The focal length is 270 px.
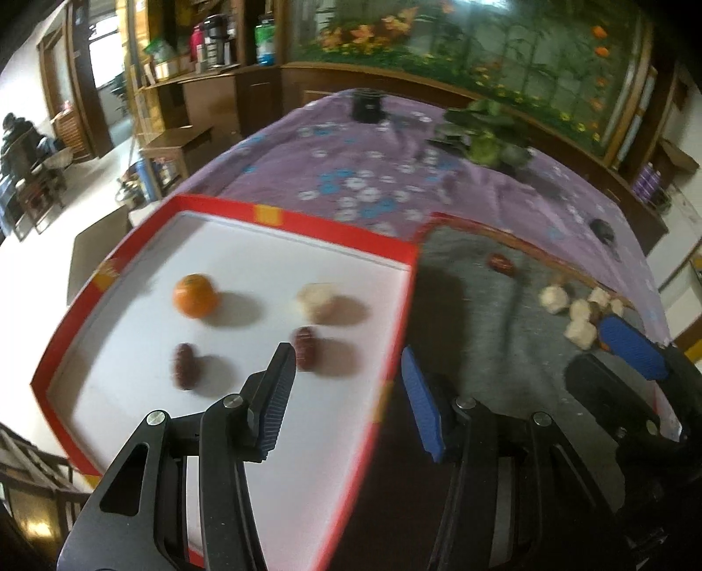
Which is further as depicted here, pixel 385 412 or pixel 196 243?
pixel 196 243

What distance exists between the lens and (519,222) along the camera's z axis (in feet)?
0.995

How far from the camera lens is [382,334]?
0.188 metres

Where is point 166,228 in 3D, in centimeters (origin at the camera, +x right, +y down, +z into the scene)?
(-19.6, -6.3, 24.0)

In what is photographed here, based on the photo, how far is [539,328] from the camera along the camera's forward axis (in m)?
0.208

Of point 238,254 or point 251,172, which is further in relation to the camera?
point 251,172

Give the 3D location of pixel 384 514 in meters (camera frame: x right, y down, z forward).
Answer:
(0.022, 0.137, 0.119)

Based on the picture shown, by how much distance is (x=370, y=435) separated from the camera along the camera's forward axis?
12.1 cm

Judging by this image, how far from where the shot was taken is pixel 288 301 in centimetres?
19.8

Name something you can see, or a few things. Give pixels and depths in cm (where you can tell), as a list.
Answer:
- flower mural [482, 39]
- purple floral cloth [373, 175]: 32.8 cm
- red-rimmed tray [88, 302]

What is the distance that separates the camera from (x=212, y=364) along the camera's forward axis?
15.9 cm

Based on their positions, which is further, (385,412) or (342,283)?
(342,283)

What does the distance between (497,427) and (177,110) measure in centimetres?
229.0

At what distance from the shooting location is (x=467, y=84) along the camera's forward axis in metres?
0.909

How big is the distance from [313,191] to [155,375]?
250mm

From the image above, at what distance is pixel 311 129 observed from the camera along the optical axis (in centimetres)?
40.1

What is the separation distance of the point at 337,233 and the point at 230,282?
9.8cm

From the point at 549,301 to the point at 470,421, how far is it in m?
0.223
